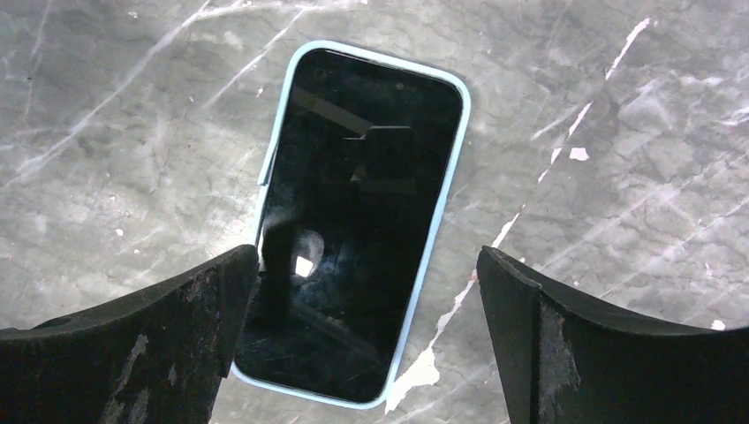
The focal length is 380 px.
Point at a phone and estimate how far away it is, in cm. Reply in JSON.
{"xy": [362, 203], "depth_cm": 16.1}
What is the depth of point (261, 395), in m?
0.184
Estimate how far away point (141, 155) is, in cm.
16.6
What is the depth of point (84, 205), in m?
0.168
